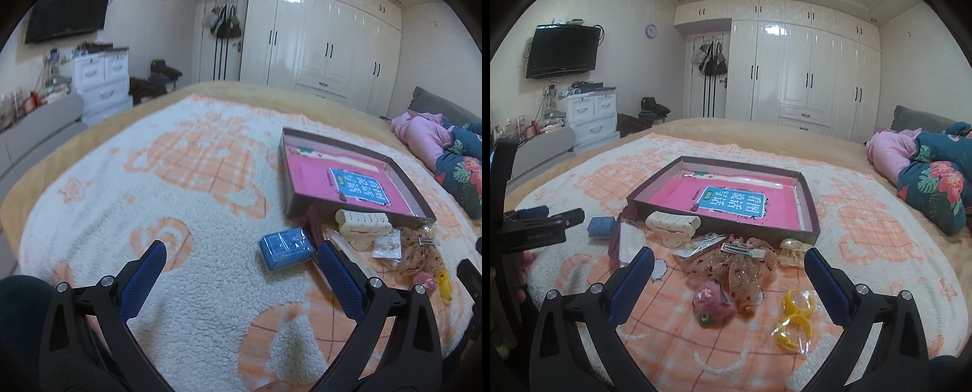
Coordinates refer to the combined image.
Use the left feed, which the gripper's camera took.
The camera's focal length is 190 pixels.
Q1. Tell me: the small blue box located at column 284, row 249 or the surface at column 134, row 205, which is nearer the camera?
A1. the small blue box located at column 284, row 249

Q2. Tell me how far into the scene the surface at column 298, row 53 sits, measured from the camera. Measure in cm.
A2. 192.8 centimetres

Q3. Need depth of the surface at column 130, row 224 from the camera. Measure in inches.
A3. 6.9 inches

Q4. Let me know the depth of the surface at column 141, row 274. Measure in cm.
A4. 7.3 centimetres

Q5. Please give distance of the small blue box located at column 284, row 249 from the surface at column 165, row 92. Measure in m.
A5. 1.764 metres

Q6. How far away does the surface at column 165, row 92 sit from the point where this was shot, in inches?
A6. 56.7 inches

